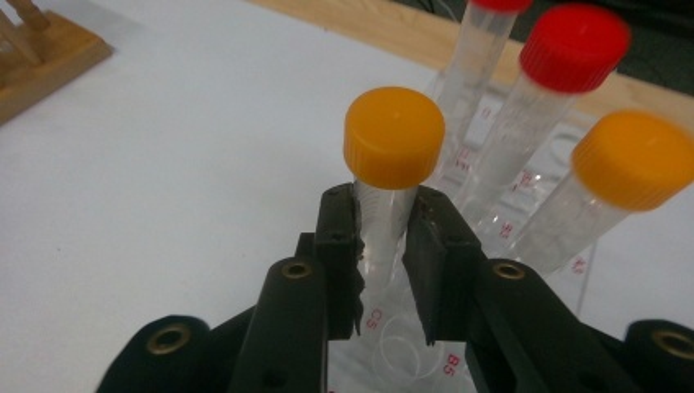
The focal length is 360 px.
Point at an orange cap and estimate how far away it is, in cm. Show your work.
Location: (393, 120)
Edges: (390, 189), (397, 88)
Size in the image = √((397 - 390)² + (189 - 88)²) = 101 px
Actual size ≈ 1.8 cm
Depth = focal length · actual size / size in the image = 360 · 1.8 / 101 = 6.4 cm
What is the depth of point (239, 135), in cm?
23.4
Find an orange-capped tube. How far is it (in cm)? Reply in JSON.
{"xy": [632, 158], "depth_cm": 7.2}
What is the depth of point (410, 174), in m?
0.06
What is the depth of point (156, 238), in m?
0.20
